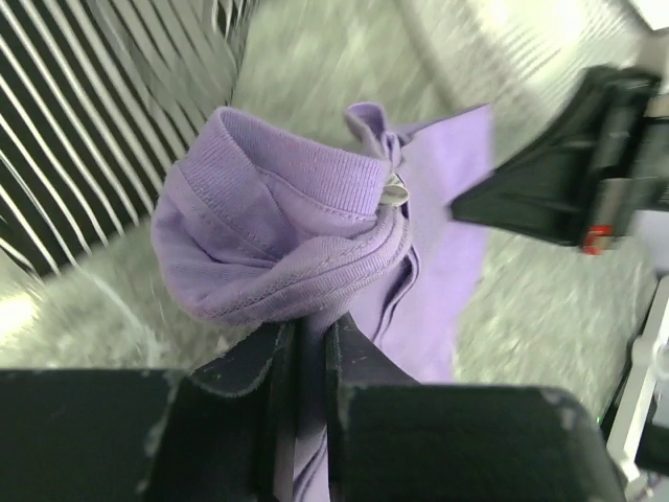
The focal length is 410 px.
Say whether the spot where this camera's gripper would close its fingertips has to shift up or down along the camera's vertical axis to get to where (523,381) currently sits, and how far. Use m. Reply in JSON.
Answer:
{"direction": "down", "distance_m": 0.120}

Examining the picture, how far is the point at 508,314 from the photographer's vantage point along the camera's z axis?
43.2cm

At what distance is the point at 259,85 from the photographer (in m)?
0.288

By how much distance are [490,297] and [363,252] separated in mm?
342

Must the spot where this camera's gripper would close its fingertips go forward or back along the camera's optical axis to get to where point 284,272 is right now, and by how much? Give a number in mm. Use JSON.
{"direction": "back", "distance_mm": 39}

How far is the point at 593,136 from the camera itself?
9.17 inches

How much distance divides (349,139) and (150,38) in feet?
0.511

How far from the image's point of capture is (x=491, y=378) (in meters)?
0.410

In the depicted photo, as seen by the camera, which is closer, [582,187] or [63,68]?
[63,68]

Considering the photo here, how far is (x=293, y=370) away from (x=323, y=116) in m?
0.269

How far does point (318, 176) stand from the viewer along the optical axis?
0.120 m

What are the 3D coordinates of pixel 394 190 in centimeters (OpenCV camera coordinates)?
(1.9, -2.0, 12.9)

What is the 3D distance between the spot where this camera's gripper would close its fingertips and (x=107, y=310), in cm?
14.6

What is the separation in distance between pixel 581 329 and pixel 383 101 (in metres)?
0.392

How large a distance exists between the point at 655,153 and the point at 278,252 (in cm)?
20.8

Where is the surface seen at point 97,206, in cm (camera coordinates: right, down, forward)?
(-12.9, -2.6, 22.3)

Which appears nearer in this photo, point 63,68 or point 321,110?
point 63,68

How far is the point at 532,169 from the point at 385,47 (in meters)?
0.181

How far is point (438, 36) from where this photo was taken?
0.387 metres

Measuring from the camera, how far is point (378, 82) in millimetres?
349

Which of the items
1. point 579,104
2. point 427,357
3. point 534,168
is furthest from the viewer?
point 427,357

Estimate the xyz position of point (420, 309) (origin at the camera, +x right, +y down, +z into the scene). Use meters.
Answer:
(0.069, 0.043, 0.321)

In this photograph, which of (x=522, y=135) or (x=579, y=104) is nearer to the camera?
(x=579, y=104)

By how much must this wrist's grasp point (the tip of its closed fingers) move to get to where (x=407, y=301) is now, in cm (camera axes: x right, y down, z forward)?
(6.2, 1.9, 16.0)

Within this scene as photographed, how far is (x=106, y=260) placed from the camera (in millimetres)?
229

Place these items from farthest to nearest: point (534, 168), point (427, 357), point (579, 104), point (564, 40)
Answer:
1. point (564, 40)
2. point (427, 357)
3. point (534, 168)
4. point (579, 104)

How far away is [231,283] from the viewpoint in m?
0.123
